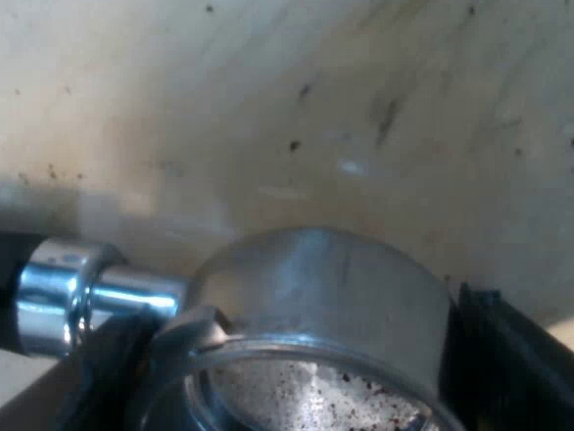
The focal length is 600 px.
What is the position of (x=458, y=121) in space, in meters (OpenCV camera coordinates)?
(0.029, -0.016, 0.099)

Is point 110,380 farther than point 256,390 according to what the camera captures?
No

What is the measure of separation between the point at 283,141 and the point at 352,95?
0.052 feet

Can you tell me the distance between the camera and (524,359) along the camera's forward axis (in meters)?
0.085

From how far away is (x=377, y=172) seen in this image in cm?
10.8

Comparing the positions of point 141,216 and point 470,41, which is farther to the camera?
point 141,216

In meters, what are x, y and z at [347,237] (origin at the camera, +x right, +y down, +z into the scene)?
(0.011, 0.004, 0.108)

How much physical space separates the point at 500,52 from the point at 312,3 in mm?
30

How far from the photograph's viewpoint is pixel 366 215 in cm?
11.4

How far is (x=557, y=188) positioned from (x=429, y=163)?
22 mm

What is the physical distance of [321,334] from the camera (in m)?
0.087

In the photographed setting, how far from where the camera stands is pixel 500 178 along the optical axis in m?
0.103

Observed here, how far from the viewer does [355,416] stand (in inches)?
4.86

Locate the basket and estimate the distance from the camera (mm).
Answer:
(310,300), 92 mm

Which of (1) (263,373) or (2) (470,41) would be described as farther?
(1) (263,373)

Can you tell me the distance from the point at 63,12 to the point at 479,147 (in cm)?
7.6

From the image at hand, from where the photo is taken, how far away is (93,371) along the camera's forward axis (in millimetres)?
85

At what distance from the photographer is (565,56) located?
3.52 inches
